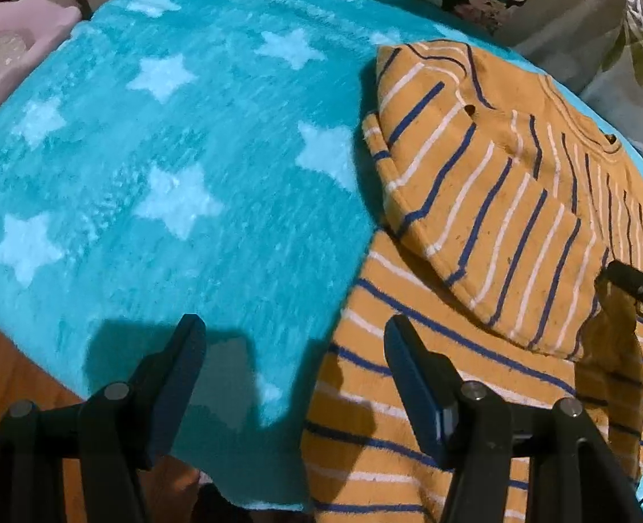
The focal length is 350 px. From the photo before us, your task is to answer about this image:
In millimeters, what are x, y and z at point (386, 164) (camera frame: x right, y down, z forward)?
(41, -59, 209)

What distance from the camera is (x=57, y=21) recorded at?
440 millimetres

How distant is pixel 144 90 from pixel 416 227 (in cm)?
22.4

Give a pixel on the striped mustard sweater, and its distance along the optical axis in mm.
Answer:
(489, 212), 211 mm

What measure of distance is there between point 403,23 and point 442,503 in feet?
1.375

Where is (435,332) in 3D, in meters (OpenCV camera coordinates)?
(0.070, 0.044, 0.203)

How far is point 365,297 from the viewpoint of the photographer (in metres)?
0.199

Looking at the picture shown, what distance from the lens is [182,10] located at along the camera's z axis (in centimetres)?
25.2

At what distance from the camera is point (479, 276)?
200 mm

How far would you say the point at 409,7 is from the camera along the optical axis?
320 millimetres

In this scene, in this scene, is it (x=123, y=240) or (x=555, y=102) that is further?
(x=555, y=102)

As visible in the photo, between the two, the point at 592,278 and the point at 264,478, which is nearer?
the point at 264,478

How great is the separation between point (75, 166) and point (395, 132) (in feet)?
0.728

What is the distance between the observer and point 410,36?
0.298m

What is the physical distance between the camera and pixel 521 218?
215 mm

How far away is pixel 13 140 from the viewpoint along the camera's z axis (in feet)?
0.607

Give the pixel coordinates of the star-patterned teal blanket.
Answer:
(164,166)

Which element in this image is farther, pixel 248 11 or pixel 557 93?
pixel 557 93

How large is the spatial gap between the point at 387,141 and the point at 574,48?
406mm
